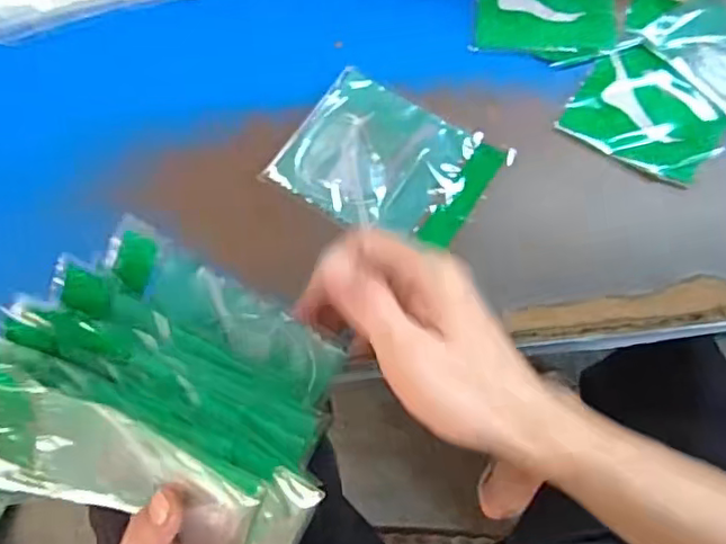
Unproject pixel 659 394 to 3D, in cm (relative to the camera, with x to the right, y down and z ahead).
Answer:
(29.5, 12.1, 63.6)

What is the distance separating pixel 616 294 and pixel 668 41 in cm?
19.9

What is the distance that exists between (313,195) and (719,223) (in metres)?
0.27

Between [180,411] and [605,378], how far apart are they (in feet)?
1.65

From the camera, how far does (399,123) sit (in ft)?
1.52

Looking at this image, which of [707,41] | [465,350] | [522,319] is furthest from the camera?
[707,41]

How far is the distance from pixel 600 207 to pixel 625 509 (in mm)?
193

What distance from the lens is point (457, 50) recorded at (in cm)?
48.1

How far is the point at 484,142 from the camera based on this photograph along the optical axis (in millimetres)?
453

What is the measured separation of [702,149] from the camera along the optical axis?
0.43m

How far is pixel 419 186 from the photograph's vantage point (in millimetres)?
448

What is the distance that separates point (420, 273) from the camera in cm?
31.8

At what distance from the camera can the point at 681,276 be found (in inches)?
16.10

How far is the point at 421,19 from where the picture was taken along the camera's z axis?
1.631ft

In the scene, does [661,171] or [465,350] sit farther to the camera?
[661,171]

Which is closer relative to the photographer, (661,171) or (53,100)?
(661,171)

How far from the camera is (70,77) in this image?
0.64m

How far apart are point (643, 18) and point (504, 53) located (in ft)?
0.34

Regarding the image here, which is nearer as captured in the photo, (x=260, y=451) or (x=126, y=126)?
(x=260, y=451)

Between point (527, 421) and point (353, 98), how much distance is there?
10.55 inches

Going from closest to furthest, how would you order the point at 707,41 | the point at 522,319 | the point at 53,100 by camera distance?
the point at 522,319 < the point at 707,41 < the point at 53,100

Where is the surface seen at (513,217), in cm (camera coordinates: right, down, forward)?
(10.2, -3.6, 43.5)

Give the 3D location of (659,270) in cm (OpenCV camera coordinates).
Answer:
(19.2, -0.1, 41.1)
